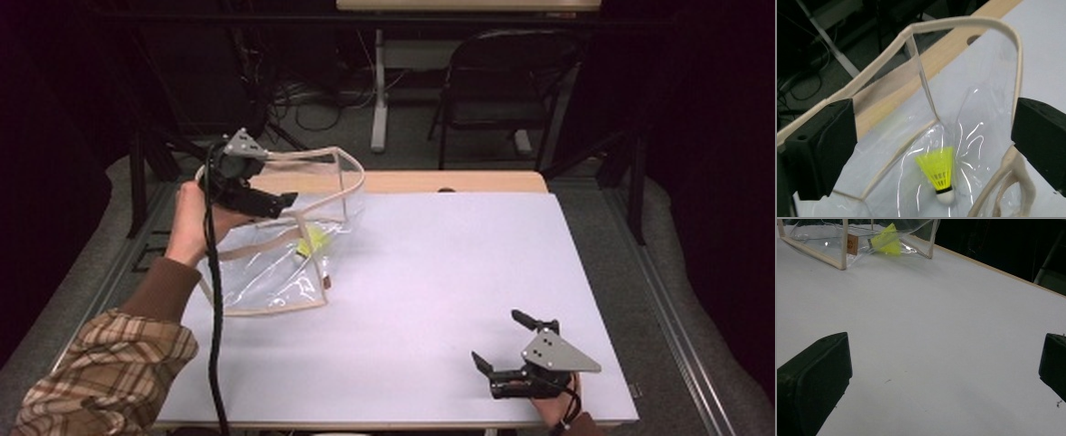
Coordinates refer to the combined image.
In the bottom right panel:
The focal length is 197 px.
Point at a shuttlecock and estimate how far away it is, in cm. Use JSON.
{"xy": [886, 241], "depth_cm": 40.8}
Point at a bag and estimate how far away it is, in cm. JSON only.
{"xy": [822, 239], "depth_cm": 39.3}
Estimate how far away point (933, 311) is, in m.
0.275
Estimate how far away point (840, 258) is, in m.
0.357
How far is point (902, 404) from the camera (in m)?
0.155
